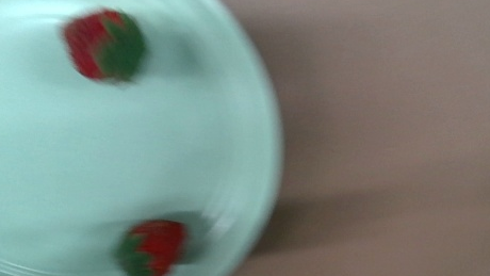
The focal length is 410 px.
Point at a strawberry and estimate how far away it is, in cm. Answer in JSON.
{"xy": [105, 42], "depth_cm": 16.6}
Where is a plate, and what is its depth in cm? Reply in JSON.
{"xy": [53, 159], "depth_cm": 20.2}
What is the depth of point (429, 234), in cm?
27.0
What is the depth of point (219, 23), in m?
0.179
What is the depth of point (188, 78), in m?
0.198
